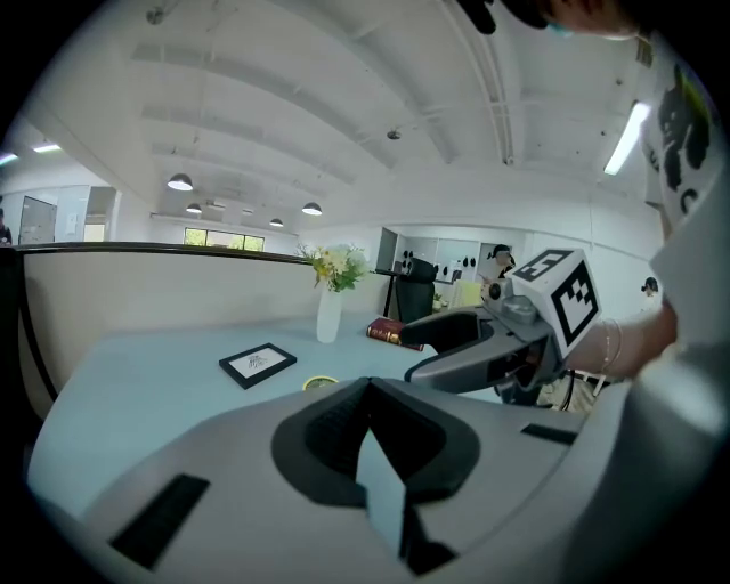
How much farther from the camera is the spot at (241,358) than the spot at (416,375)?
23 cm
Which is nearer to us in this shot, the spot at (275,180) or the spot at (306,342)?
the spot at (306,342)
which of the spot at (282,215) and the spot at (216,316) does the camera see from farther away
the spot at (282,215)
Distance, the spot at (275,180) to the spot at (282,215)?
175 cm
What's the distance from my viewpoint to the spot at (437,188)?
296 cm
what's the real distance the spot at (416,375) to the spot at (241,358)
42 cm
